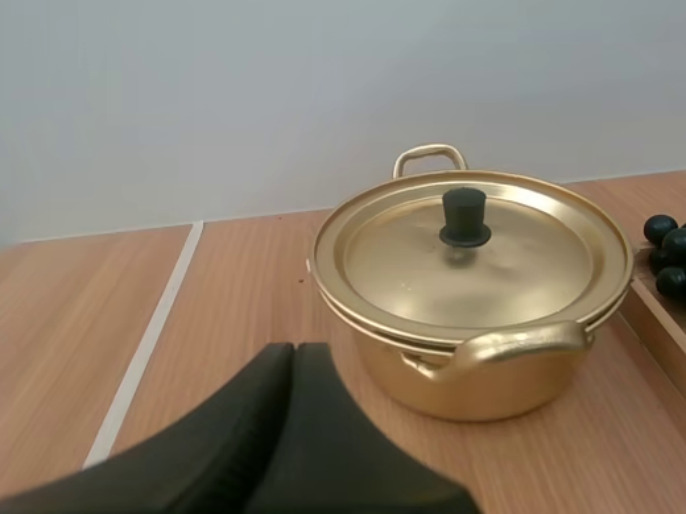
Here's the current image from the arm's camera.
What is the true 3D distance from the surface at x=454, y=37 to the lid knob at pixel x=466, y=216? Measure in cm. Around 22.1 centimeters.
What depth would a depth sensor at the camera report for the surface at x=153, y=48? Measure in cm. The depth is 41.8 centimeters.
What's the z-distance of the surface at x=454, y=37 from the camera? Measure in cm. About 41.6 centimeters.
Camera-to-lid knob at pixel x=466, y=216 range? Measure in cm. Its depth is about 26.7 centimeters.
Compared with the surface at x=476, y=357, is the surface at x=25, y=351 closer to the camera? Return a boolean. False
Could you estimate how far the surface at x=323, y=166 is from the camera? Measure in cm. Approximately 47.9 centimeters.
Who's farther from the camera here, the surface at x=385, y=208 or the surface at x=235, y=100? The surface at x=235, y=100 is more distant.
